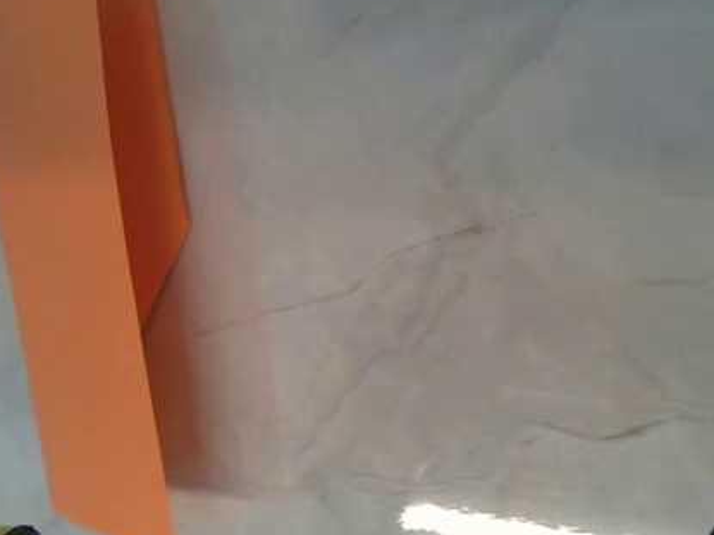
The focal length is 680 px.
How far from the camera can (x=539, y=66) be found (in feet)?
0.459

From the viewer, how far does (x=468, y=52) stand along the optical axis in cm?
14.8

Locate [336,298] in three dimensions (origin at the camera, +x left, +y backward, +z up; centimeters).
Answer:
(0.5, -17.7, -0.8)

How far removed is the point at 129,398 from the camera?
0.198 metres

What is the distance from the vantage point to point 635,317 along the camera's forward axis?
134mm

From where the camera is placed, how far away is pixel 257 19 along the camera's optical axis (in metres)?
0.181

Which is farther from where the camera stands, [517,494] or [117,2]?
[117,2]

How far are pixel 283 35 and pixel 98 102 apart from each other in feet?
0.189

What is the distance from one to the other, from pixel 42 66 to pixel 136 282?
7.2cm

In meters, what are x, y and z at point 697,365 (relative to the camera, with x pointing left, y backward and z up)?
(-0.066, -0.128, -0.019)

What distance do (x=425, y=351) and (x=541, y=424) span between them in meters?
0.032

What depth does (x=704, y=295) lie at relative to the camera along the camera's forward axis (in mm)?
126

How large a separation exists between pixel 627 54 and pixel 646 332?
0.177 feet

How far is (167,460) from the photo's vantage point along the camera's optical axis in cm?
22.6

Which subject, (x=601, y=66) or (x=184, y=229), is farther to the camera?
(x=184, y=229)

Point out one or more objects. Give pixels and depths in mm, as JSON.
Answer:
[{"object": "sheet", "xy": [80, 286], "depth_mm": 210}]

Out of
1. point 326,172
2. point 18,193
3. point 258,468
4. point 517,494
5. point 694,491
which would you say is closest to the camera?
point 694,491

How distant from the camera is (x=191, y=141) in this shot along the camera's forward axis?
0.201m
